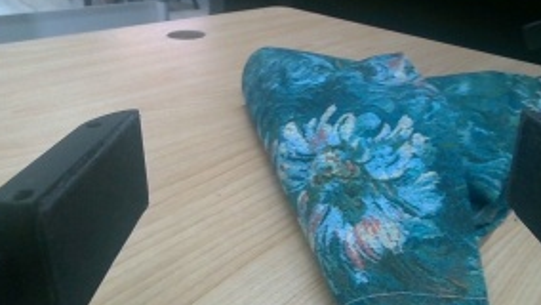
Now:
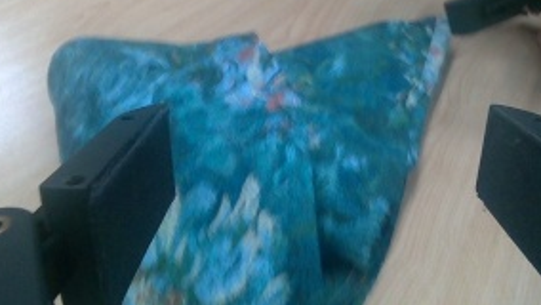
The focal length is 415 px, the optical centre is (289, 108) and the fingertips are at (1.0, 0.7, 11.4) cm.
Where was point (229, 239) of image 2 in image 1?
[390, 146]
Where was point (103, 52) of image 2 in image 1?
[289, 53]
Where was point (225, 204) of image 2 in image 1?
[387, 128]
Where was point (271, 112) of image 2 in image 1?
[418, 87]
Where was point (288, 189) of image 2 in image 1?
[436, 123]
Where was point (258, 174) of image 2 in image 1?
[411, 115]
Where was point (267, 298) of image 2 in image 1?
[421, 181]
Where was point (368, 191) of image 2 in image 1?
[498, 146]
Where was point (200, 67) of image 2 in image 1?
[361, 65]
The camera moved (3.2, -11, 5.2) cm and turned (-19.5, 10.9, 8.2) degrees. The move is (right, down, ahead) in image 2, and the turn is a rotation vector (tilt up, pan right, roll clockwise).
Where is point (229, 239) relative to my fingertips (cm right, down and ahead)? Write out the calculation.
In image 1: (390, 146)
Lens distortion: small
Without the rotation = (390, 146) rotated by (19.5, -10.9, -8.2) degrees = (305, -6)
Disparity in y = -6 − 239 = -245 px
Pixels from centre = -6 − 108 = -114 px
Depth = (focal length × move down − pixels from centre × move ahead) ÷ disparity = (415 × (-11) − (-114) × 5.2) ÷ (-245) = (-4565 − (-592.8)) ÷ (-245) = -3972.2 ÷ (-245) = 16.2 cm
Right of the camera = (x − centre x) × depth ÷ focal length = (229 − 289) × 16.2 ÷ 415 = -2.3 cm
Down from the camera = (y − centre y) × depth ÷ focal length = (239 − 108) × 16.2 ÷ 415 = 5.1 cm
From the fingertips = (right, down, depth) − fingertips = (-2.3, 5.1, 16.2) − (1.0, 0.7, 11.4) = (-3.3, 4.4, 4.8) cm
Between the fingers? no
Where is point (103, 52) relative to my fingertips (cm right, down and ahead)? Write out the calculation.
In image 1: (289, 53)
Lens distortion: small
Without the rotation = (289, 53) rotated by (19.5, -10.9, -8.2) degrees = (184, -100)
Disparity in y = -100 − 52 = -152 px
Pixels from centre = -100 − 108 = -208 px
Depth = (focal length × move down − pixels from centre × move ahead) ÷ disparity = (415 × (-11) − (-208) × 5.2) ÷ (-152) = (-4565 − (-1081.6)) ÷ (-152) = -3483.4 ÷ (-152) = 22.9 cm
Right of the camera = (x − centre x) × depth ÷ focal length = (103 − 289) × 22.9 ÷ 415 = -10.3 cm
Down from the camera = (y − centre y) × depth ÷ focal length = (52 − 108) × 22.9 ÷ 415 = -3.1 cm
From the fingertips = (right, down, depth) − fingertips = (-10.3, -3.1, 22.9) − (1.0, 0.7, 11.4) = (-11.3, -3.8, 11.5) cm
Between the fingers? no
